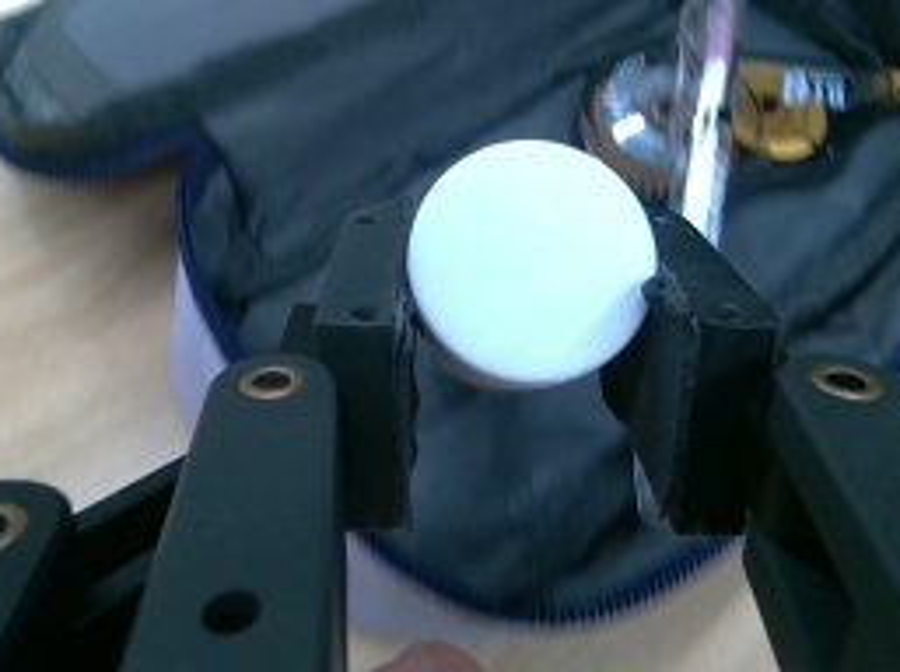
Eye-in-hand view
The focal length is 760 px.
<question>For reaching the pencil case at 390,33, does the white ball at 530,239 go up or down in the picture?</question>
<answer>up</answer>
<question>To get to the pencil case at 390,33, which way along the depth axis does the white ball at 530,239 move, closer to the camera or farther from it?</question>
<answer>farther</answer>
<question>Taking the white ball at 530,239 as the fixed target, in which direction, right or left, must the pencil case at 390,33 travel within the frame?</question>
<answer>right</answer>
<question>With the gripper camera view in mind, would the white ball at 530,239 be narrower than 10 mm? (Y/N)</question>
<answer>N</answer>
